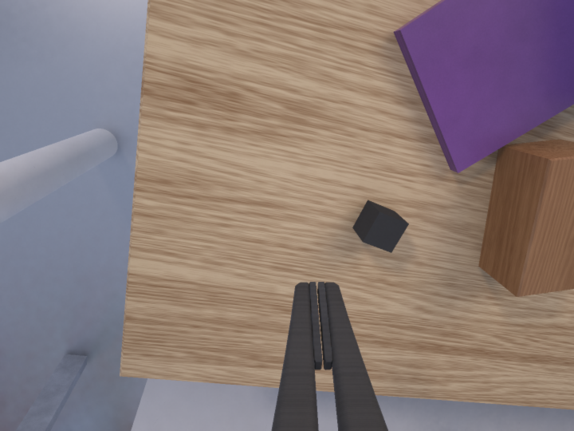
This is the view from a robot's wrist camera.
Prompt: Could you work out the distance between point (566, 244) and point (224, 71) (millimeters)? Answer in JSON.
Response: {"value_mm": 241}

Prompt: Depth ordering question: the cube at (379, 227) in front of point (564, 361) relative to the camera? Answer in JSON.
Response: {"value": true}

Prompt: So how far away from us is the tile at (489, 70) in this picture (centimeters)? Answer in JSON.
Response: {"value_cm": 20.3}

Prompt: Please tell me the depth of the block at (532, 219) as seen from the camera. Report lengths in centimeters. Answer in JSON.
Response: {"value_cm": 21.0}

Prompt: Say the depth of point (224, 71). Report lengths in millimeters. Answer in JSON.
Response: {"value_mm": 195}

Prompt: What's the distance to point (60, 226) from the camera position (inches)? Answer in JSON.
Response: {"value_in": 43.7}

